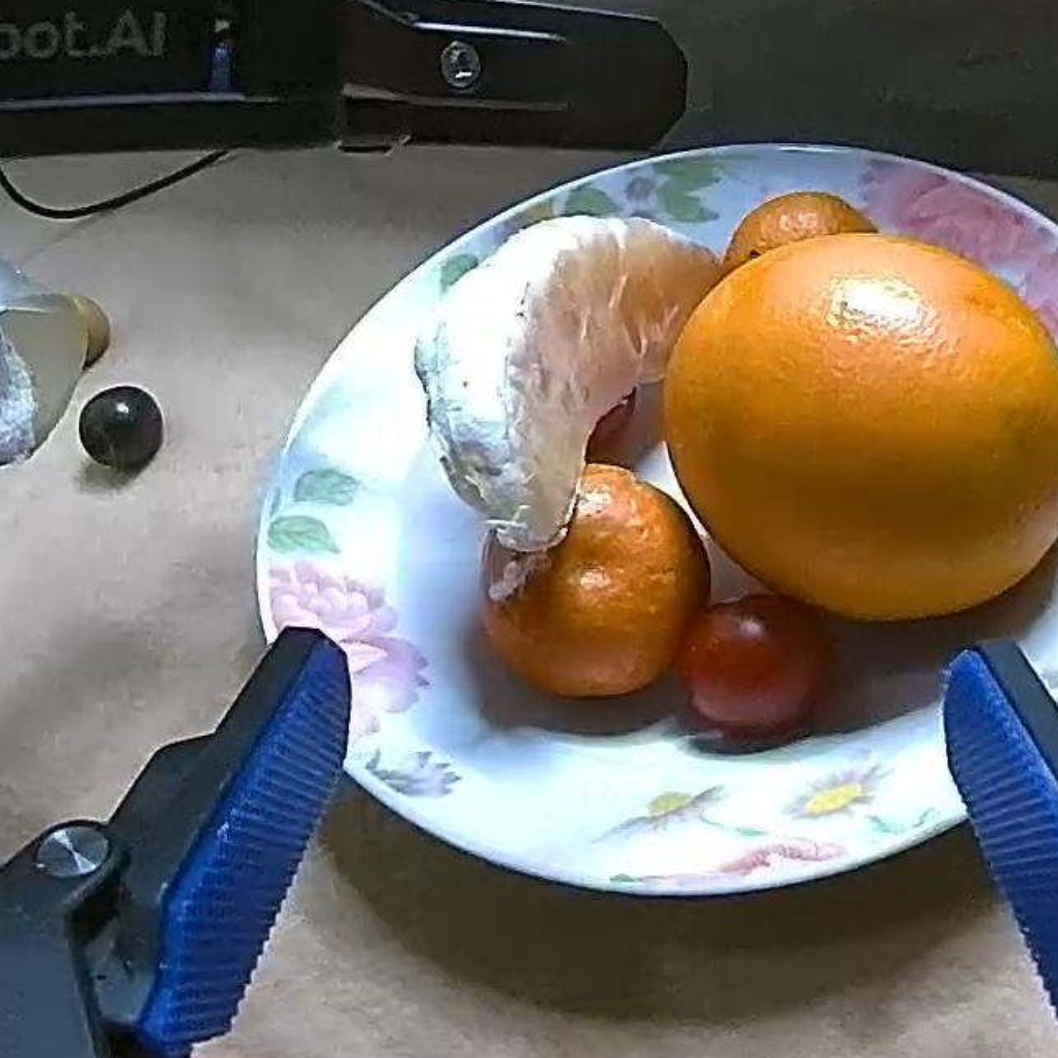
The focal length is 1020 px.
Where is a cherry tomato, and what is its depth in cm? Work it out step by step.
Position in the image: (756, 658)
Endpoints: (685, 684), (828, 646)
Size in the image = sqrt((828 - 685)^2 + (684 - 646)^2) = 148 px
Actual size ≈ 2.4 cm
Depth = focal length * actual size / size in the image = 1020 * 2.4 / 148 = 16.5 cm
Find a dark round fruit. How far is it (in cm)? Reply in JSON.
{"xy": [124, 428], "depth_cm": 25.5}
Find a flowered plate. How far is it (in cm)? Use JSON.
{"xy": [581, 792], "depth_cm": 15.3}
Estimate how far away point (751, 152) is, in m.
0.247
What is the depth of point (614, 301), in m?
0.193
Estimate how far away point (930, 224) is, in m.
0.224
